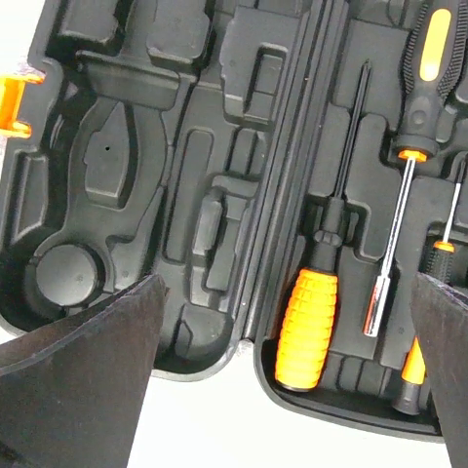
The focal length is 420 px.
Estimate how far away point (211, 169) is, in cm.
25.0
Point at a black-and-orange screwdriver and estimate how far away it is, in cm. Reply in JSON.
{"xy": [440, 257], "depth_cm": 22.9}
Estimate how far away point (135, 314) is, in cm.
12.1
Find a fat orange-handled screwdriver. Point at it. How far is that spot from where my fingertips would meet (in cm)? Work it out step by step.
Where the fingertips would meet: pixel (287, 284), depth: about 14.9 cm
Fat orange-handled screwdriver: pixel (311, 306), depth: about 22.2 cm
Forward = object depth - fingertip depth = 22.2 - 14.9 = 7.3 cm
Right of the fingertips: about 1.2 cm
Down from the fingertips: about 2.0 cm
Straight-line distance = sqrt(forward^2 + right^2 + down^2) = sqrt(7.3^2 + 1.2^2 + 2.0^2) = 7.7 cm
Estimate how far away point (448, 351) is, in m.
0.12
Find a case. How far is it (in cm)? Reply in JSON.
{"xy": [175, 121], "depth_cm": 24.7}
